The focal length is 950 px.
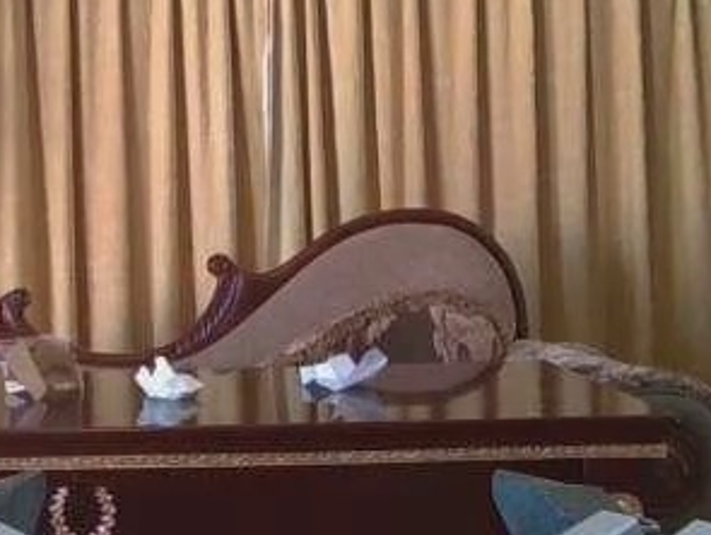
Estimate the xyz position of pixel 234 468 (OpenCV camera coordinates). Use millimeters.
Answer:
(-121, 201, 934)

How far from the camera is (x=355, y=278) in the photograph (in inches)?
99.76

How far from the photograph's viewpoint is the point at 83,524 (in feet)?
3.069

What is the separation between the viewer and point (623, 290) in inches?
127.74

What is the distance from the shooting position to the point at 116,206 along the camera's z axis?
3041 millimetres

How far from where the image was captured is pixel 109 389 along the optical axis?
1.155 m

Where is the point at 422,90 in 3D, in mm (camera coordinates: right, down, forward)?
(215, -587, 3194)

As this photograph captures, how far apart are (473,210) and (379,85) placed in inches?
20.40

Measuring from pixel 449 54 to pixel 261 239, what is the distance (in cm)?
87.2

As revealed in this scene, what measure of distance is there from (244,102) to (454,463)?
2.312m

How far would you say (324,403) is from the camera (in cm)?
104.8

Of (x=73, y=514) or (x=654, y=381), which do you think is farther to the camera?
(x=654, y=381)

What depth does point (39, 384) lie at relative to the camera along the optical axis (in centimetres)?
110.7

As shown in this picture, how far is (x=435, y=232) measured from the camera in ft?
8.507

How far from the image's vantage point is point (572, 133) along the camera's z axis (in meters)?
3.222

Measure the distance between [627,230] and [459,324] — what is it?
1.136 metres

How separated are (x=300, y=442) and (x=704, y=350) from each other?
8.661 ft

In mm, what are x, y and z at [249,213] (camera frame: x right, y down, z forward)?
(-353, -179, 3104)

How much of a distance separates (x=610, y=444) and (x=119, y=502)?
49.4 cm
